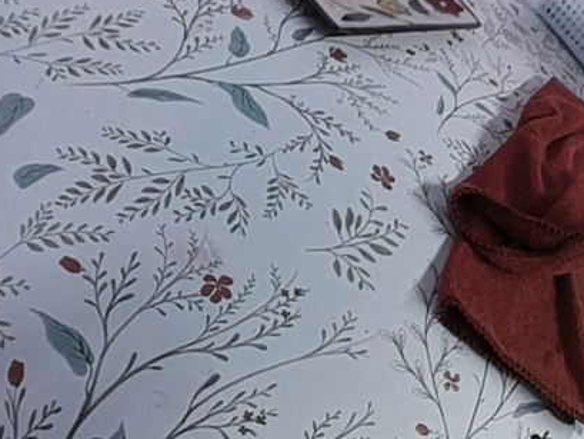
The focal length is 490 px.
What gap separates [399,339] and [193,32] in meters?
0.22

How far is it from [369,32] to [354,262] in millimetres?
187

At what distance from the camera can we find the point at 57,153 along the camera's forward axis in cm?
20.9

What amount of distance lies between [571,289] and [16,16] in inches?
15.23

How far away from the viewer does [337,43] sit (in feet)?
1.11

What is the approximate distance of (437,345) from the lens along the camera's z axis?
0.24 meters

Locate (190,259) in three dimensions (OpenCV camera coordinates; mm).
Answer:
(-45, 17, 211)

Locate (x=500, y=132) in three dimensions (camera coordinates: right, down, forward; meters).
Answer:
(0.170, -0.072, 0.370)

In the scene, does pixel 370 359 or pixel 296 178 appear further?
pixel 296 178

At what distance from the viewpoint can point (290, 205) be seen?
0.25m

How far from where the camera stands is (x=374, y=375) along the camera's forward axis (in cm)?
21.6

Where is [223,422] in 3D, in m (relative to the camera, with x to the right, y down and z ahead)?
(-0.028, 0.080, 0.180)

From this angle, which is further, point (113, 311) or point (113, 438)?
point (113, 311)

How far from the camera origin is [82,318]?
0.586ft

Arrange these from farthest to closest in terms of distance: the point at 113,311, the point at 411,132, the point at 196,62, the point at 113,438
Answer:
the point at 411,132 → the point at 196,62 → the point at 113,311 → the point at 113,438

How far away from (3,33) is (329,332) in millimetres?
238

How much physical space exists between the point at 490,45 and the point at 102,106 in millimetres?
398

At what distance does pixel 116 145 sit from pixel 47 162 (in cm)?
3.5

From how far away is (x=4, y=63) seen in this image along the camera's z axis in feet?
0.72

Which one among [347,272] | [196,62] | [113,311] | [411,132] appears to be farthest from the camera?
[411,132]

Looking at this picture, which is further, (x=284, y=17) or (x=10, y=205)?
(x=284, y=17)

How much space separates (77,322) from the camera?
177 millimetres

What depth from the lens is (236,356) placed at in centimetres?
19.6
